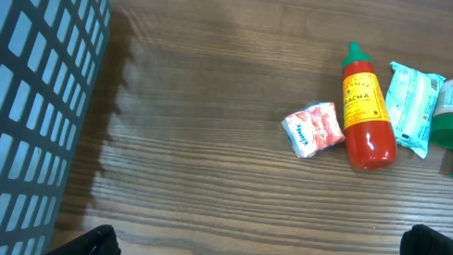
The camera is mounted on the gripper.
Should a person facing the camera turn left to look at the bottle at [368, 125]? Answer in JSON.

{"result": "yes"}

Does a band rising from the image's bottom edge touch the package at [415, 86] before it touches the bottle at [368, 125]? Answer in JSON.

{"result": "no"}

